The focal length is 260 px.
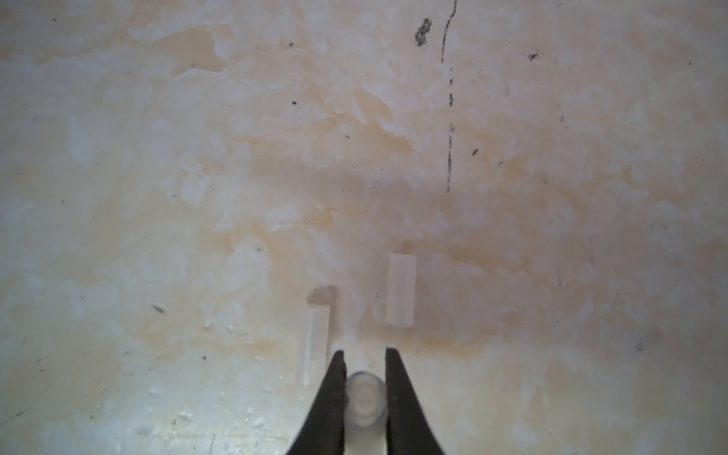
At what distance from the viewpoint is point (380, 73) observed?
0.541 feet

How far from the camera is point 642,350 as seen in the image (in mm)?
161

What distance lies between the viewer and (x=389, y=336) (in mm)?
146

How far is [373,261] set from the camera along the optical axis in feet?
0.49

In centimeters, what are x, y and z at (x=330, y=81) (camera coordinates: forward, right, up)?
(16.1, -2.3, 8.4)

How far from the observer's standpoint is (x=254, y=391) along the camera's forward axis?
136 millimetres

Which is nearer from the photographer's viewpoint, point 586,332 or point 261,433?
point 261,433

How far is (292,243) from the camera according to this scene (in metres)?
0.15

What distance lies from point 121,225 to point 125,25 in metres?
0.11

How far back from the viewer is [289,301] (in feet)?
0.47

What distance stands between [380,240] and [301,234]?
0.05m

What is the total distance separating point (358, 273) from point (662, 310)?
0.656ft

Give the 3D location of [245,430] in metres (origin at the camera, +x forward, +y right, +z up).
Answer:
(0.134, -0.064, -0.101)

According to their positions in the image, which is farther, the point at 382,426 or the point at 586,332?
the point at 586,332

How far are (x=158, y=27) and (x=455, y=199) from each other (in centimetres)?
20.6

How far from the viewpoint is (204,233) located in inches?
5.62

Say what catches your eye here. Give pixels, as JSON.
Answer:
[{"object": "clear pen cap", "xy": [364, 397]}]
